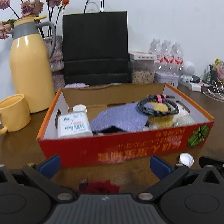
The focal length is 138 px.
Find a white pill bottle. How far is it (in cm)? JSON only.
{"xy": [73, 124], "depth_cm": 25.2}
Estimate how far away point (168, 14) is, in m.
0.471
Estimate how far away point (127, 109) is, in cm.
28.5
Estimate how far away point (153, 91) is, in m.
0.409
